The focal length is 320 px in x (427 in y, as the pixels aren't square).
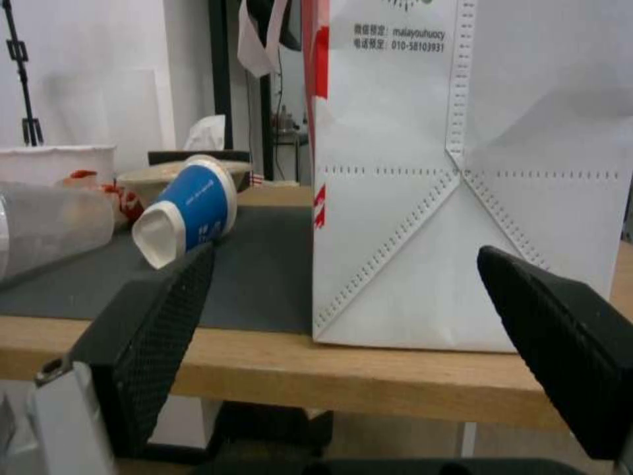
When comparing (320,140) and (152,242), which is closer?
(320,140)

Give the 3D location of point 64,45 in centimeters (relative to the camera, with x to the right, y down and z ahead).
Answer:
(-67.8, -39.3, 84.3)

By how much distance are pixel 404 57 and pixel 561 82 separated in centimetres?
8.9

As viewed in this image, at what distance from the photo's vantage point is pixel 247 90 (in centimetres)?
125.8

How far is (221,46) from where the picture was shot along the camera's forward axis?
91.7 cm

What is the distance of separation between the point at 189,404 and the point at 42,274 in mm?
804

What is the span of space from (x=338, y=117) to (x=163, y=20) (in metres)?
0.82

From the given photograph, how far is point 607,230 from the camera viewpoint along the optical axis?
0.19 m

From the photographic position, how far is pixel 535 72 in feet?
0.59

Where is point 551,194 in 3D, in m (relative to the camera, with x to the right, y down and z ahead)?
(0.140, -0.021, 0.191)

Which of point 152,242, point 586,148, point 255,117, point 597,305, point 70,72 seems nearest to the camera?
point 597,305

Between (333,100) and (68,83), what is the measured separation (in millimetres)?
999

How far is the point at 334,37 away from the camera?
0.601ft

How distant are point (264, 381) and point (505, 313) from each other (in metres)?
0.14

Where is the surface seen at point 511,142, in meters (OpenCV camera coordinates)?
(0.114, -0.044, 0.187)

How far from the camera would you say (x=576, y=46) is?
0.17m

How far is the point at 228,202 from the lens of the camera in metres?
0.41

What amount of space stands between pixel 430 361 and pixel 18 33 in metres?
1.20

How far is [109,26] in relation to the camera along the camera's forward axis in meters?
0.82

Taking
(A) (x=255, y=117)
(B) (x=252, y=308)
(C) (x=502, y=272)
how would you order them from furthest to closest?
(A) (x=255, y=117), (B) (x=252, y=308), (C) (x=502, y=272)

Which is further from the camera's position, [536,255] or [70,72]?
[70,72]

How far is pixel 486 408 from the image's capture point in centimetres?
17.5
